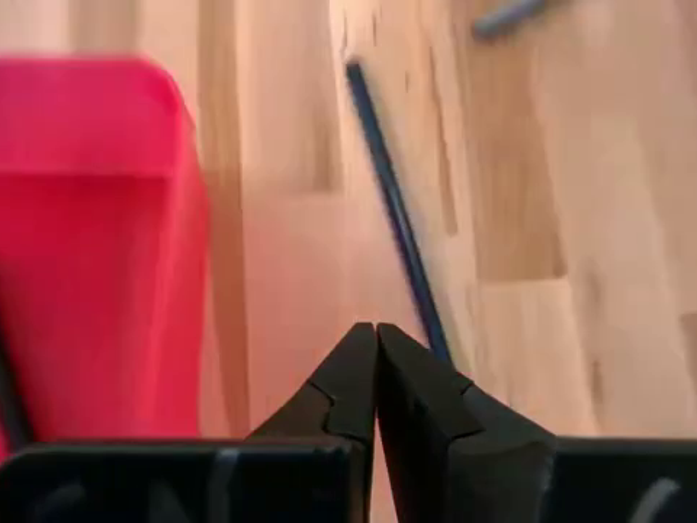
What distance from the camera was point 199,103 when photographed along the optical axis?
0.20 m

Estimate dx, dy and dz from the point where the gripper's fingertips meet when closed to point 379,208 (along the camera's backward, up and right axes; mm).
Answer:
(-86, 42, 5)

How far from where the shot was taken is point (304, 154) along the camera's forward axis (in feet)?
0.66

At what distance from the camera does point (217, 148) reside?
199 mm

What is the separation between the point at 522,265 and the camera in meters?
0.19

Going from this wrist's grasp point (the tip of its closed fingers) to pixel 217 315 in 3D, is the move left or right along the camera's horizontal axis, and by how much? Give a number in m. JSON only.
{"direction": "left", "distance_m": 0.060}

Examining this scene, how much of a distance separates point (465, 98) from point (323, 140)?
66 mm

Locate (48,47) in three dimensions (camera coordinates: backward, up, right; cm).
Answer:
(-20.7, 9.6, -13.5)

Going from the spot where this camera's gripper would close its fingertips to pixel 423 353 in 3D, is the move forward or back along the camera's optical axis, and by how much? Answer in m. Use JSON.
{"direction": "back", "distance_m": 0.023}

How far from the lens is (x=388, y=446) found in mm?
89

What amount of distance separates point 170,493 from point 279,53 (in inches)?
8.20

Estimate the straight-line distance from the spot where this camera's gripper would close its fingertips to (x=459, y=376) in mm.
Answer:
35

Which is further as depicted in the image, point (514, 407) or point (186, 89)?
point (186, 89)

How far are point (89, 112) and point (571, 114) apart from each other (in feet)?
0.65

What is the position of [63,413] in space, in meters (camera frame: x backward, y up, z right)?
(-0.173, -0.057, -0.108)

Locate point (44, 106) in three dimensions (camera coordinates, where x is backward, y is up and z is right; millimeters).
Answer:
(-171, 57, -113)

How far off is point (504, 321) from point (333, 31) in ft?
0.48

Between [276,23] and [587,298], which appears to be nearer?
[587,298]

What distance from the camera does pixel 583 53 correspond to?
0.701 feet

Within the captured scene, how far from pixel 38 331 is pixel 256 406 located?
3.56 inches

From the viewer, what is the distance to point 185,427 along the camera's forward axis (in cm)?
16.6

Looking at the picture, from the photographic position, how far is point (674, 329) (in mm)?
189

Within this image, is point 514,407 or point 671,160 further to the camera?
point 671,160

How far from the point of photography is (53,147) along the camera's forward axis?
18.7cm

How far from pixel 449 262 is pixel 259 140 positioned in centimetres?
9.5
